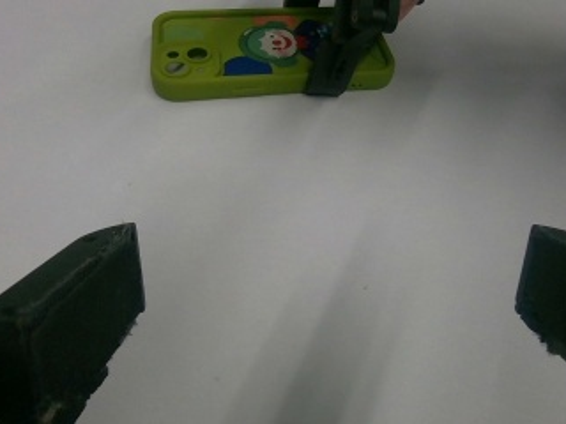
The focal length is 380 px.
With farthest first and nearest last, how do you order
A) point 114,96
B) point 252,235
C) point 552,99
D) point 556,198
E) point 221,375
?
point 552,99
point 114,96
point 556,198
point 252,235
point 221,375

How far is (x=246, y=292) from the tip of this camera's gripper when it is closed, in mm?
65

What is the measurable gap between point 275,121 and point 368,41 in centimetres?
6.5

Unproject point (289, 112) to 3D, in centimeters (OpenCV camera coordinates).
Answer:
(0.4, -5.8, 22.3)

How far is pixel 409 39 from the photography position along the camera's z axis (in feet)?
0.885

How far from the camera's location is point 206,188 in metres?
0.191

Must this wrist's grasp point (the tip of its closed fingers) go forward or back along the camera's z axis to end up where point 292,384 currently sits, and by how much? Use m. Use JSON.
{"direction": "forward", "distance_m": 0.033}

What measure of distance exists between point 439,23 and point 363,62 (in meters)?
0.097

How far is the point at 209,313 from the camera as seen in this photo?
0.157 m

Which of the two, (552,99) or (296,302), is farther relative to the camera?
(552,99)

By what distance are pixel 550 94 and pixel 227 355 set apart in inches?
10.24

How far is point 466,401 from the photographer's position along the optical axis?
0.144 meters

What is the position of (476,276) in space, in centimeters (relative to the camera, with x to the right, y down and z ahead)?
(8.9, 3.0, 17.3)

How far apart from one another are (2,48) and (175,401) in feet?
0.786

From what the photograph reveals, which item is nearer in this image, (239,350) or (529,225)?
(239,350)

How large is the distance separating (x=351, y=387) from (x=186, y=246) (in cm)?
9.1

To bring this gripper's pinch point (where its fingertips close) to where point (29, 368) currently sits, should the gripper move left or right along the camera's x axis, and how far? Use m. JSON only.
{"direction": "left", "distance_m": 0.050}

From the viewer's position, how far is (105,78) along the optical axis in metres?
0.230

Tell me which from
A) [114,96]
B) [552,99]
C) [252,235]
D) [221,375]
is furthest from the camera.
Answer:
[552,99]

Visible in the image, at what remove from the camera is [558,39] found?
0.928ft

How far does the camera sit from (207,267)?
6.64 inches

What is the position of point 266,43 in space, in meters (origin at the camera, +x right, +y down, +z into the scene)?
(-0.010, -0.107, 0.241)

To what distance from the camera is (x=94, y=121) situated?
0.212 metres

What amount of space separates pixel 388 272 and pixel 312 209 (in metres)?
0.047

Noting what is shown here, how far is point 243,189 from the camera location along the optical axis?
0.629ft

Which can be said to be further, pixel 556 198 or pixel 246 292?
pixel 556 198

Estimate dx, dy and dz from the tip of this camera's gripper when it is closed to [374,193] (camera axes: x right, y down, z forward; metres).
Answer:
(0.033, -0.016, 0.083)
